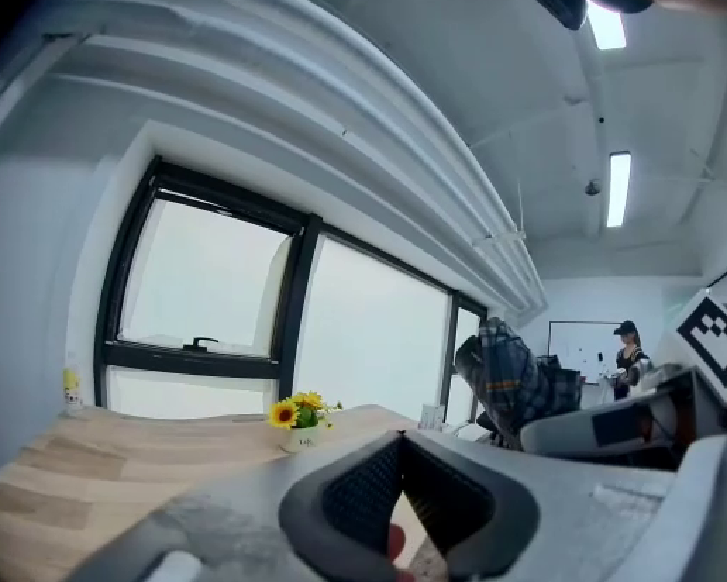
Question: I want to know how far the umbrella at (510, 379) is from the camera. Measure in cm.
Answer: 12.5 cm

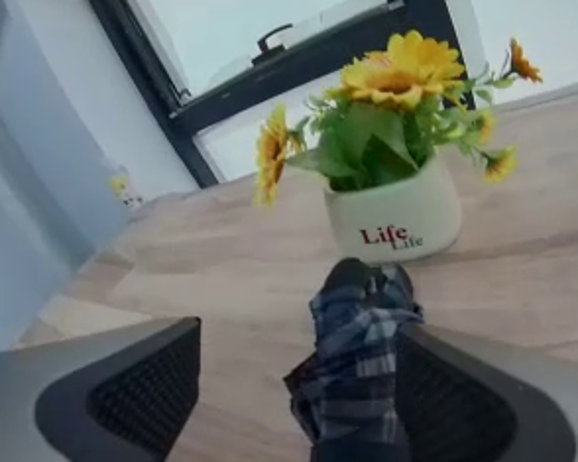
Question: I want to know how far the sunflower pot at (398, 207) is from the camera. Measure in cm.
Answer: 22.6 cm

